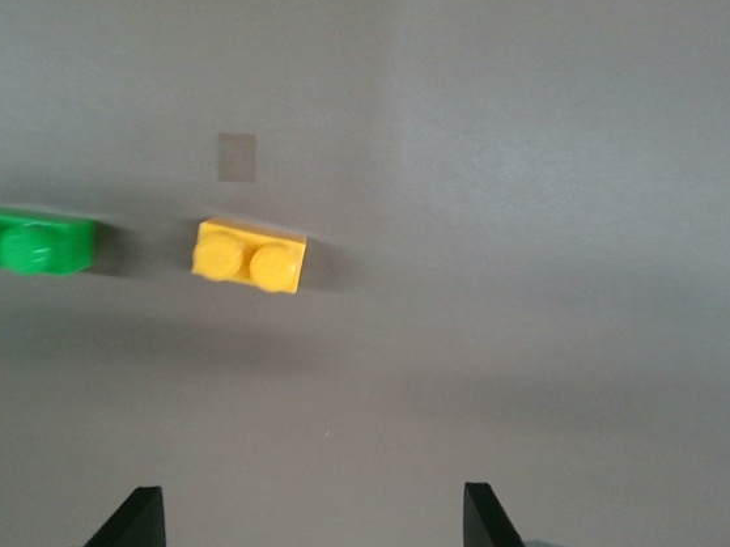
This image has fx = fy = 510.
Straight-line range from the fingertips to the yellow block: 6.2 in.
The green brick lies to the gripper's left.
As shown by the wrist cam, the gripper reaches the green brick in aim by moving up.
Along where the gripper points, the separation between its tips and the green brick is 4.4 in.
